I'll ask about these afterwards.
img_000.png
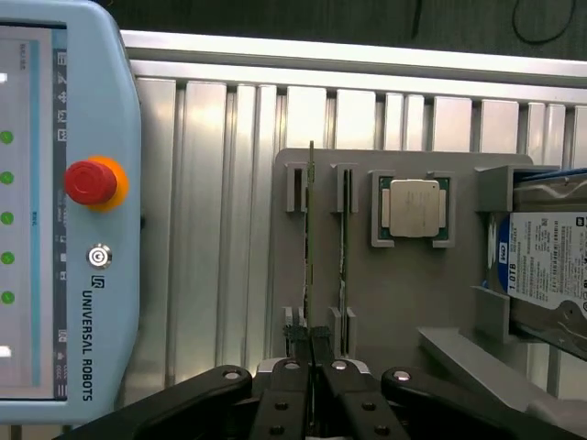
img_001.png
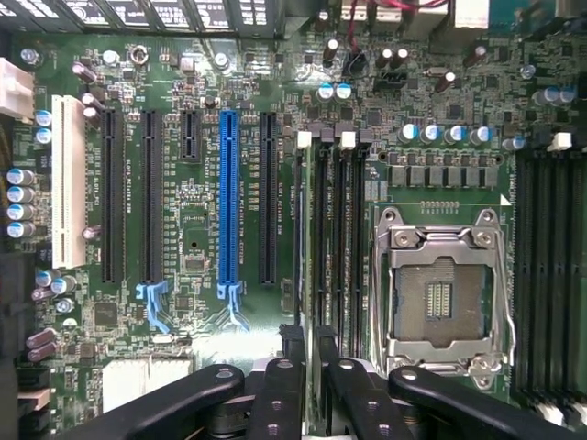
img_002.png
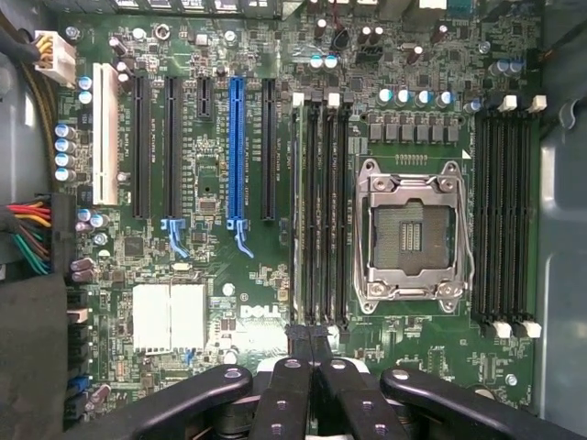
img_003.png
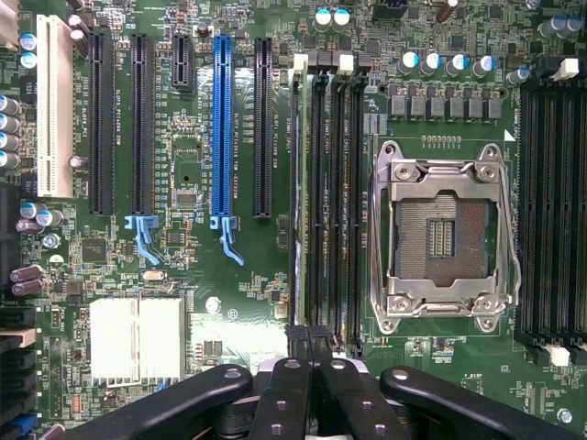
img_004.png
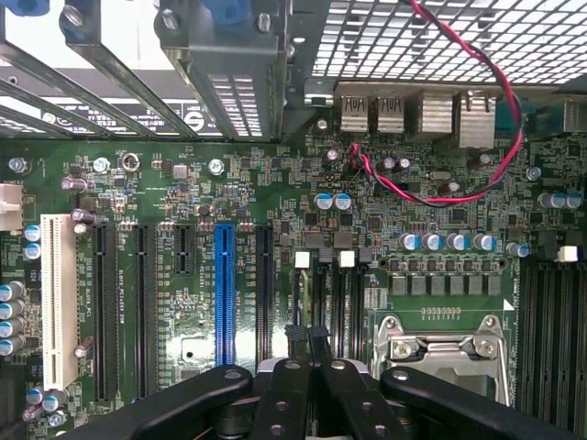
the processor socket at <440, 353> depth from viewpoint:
19.0 cm
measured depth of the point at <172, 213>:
18.7 cm
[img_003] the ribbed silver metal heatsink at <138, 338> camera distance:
17.9 cm
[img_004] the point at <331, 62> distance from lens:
13.6 cm
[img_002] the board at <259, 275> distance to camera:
23.9 cm
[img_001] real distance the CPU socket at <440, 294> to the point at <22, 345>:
22.0 cm
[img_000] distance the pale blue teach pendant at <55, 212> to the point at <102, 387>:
12.8 cm
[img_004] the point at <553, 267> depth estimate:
18.9 cm
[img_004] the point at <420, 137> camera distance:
17.5 cm
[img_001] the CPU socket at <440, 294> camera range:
19.9 cm
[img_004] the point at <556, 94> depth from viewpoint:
16.4 cm
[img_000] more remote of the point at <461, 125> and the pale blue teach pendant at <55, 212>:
The point at <461, 125>
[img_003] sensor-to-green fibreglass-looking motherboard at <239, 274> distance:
19.0 cm
